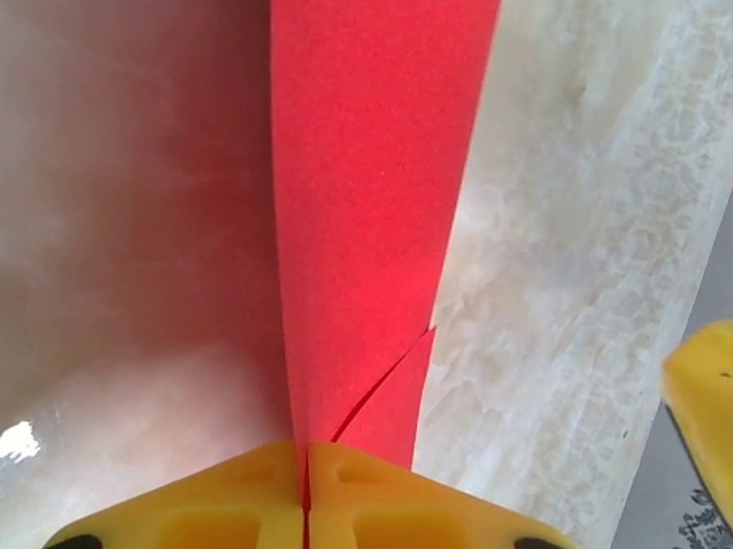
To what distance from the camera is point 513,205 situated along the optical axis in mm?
201

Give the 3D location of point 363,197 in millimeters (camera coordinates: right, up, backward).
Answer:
(-1, 16, -132)

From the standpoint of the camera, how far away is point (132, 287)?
9.7 centimetres

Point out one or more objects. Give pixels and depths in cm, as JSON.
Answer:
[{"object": "paper", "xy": [379, 123], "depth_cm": 12.9}]

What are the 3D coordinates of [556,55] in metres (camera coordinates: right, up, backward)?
(0.057, 0.066, -0.193)

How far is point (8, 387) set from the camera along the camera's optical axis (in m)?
0.085

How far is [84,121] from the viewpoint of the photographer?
82mm

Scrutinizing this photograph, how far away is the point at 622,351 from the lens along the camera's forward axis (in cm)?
38.2

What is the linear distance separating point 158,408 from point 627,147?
0.770 ft

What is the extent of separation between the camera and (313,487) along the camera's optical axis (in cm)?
7.6

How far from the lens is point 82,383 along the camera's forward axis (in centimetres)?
9.5

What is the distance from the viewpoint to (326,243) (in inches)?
5.01

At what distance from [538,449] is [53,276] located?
0.866ft

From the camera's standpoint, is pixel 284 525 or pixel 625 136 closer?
pixel 284 525

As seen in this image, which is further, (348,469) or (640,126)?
(640,126)

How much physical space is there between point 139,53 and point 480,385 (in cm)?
17.1

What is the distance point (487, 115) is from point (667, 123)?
0.188m

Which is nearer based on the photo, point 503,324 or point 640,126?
point 503,324
